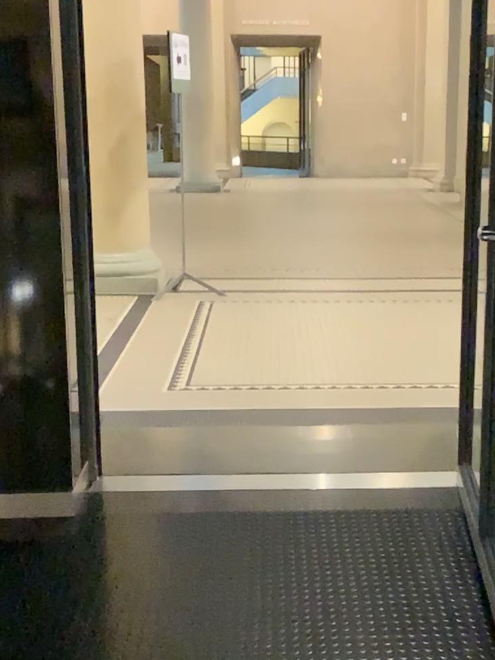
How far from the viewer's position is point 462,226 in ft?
10.0

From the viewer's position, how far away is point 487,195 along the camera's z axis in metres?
2.98

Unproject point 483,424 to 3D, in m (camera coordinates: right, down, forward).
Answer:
(0.70, 0.28, 3.16)

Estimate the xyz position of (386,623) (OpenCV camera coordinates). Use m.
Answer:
(0.38, 0.80, 2.95)

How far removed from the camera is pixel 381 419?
4.59m

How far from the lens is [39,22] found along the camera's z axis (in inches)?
131

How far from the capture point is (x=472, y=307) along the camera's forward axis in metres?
3.08

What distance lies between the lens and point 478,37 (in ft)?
9.55

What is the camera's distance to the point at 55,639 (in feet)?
9.58

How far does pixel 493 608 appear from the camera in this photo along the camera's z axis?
2770 millimetres

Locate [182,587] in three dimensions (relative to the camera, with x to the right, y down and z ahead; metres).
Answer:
(-0.19, 0.75, 3.18)

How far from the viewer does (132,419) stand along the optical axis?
184 inches
